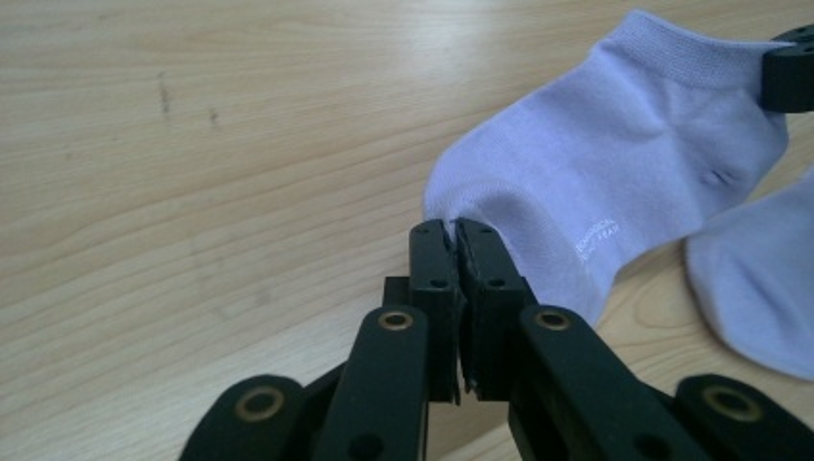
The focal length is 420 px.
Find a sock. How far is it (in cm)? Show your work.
Position in the image: (640, 145)
Edge pixels: (562, 78), (688, 231)
Size in pixels = √((688 − 562)² + (231 − 78)²) = 198 px
Actual size ≈ 7.8 cm
Distance from the camera = focal length × actual size / size in pixels = 420 × 7.8 / 198 = 16.5 cm
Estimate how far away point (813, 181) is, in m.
0.226
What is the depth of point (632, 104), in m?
0.150
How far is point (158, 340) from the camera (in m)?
0.148
